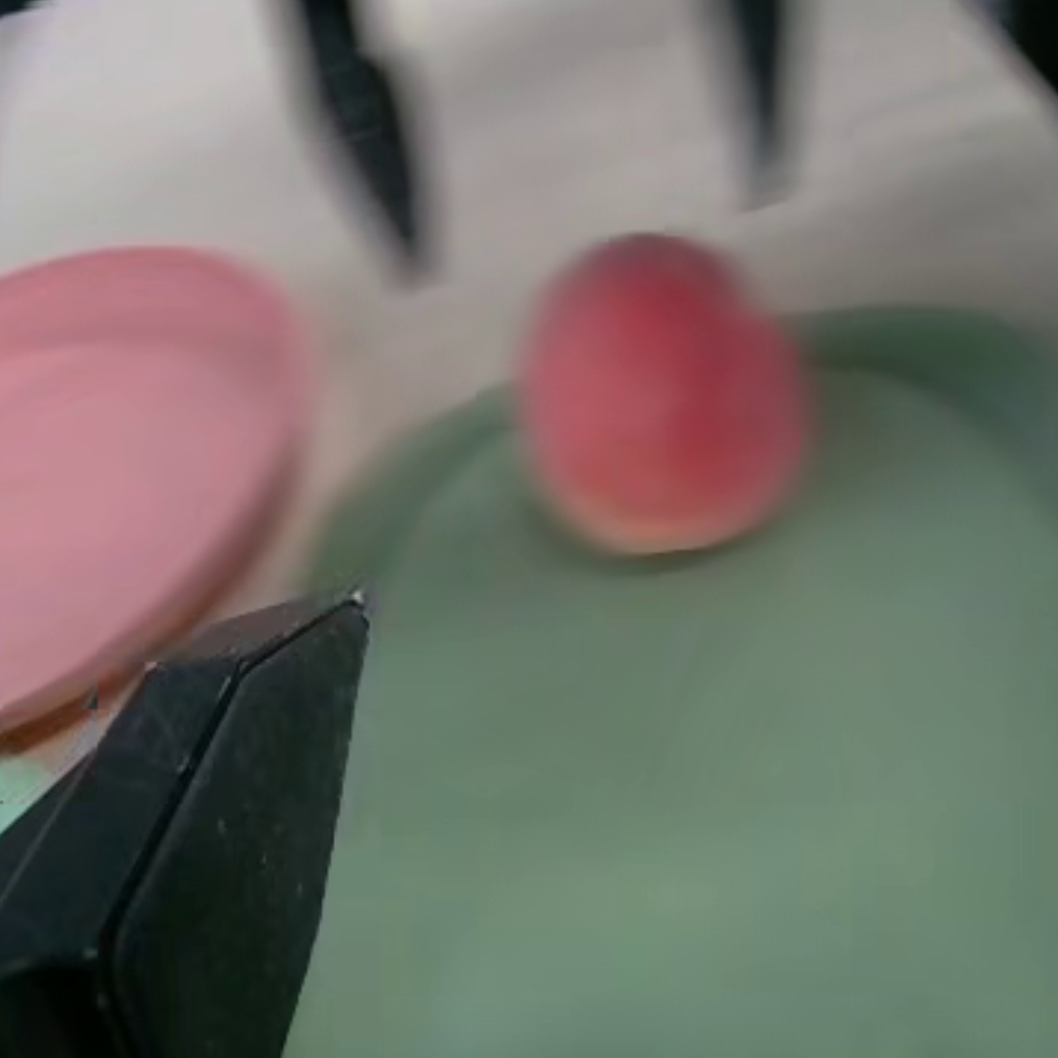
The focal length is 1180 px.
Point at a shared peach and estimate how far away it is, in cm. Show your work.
Position in the image: (657, 391)
Endpoints: (629, 238), (691, 548)
Apparent size = √((691 - 629)² + (548 - 238)²) = 316 px
Actual size ≈ 6.6 cm
Depth = focal length × actual size / apparent size = 1180 × 6.6 / 316 = 24.6 cm
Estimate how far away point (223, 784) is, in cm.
7.0
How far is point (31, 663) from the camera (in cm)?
28.5
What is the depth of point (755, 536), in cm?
26.4
